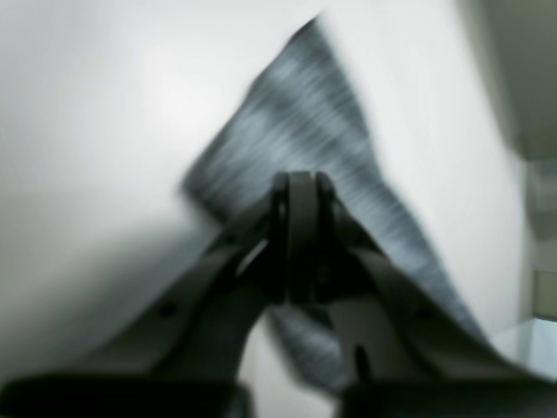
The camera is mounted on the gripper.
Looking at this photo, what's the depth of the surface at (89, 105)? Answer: 11.7 centimeters.
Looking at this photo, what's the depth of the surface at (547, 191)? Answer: 71.2 centimeters.
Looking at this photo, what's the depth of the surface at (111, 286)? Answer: 11.6 centimeters.
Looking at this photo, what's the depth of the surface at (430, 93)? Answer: 32.7 centimeters.
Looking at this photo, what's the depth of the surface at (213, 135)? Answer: 14.9 centimeters.
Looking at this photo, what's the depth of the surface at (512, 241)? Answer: 53.0 centimeters.
